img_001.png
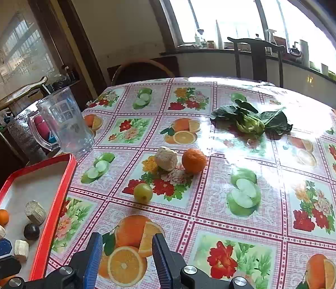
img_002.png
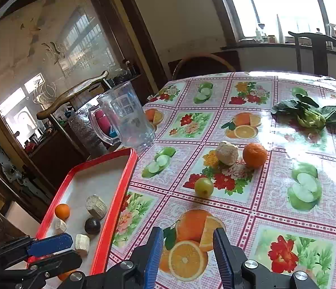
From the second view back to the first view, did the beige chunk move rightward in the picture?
no
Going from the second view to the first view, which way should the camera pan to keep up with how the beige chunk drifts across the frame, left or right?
left
